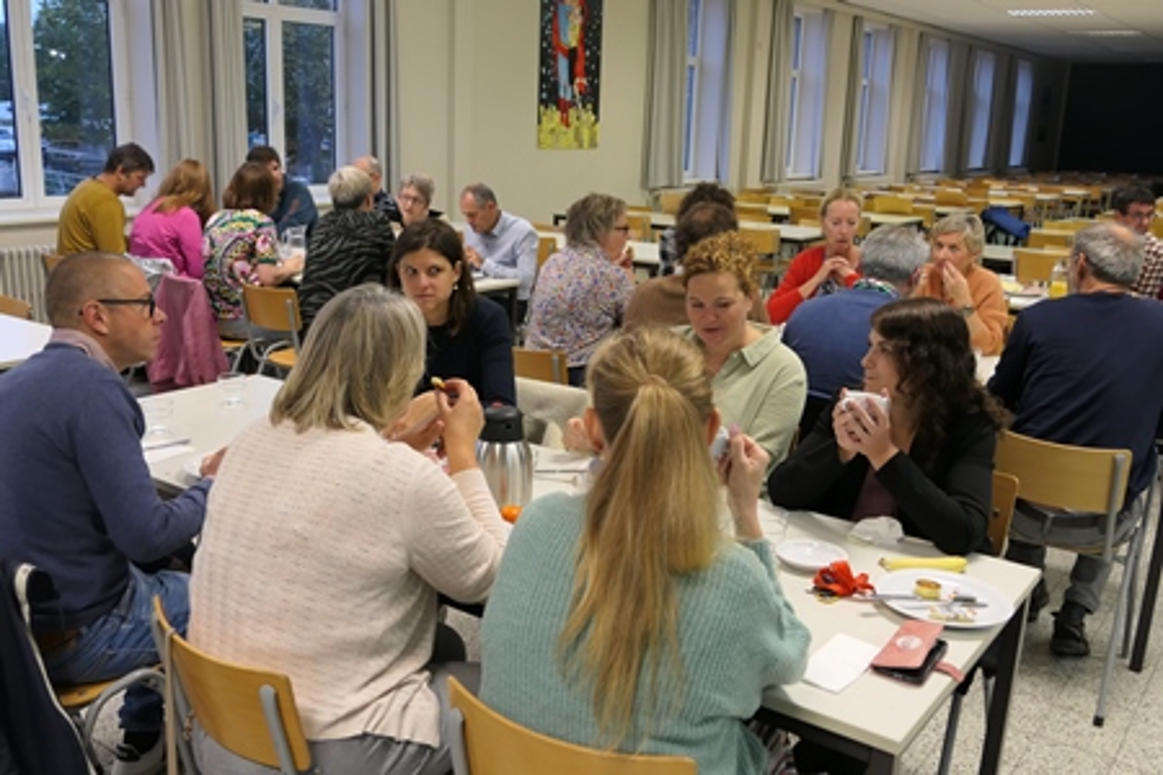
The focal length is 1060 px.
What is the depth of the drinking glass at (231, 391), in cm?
314.8
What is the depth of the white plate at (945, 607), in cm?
196.6
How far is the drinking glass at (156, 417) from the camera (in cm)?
297.1
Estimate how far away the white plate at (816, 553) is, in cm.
211.5
